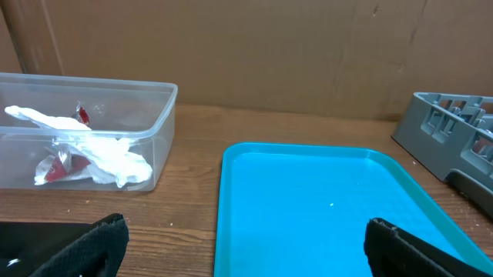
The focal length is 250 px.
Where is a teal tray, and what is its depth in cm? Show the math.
Pixel: (303, 193)
Opposite edges: (219, 210), (441, 210)
Size in pixels = 441 − 219 = 222 px
Actual size ≈ 30.2 cm
Depth = focal length × actual size / size in pixels = 250 × 30.2 / 222 = 34.0 cm
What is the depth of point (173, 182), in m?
0.363
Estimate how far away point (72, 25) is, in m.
0.530
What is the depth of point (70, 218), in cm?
29.2
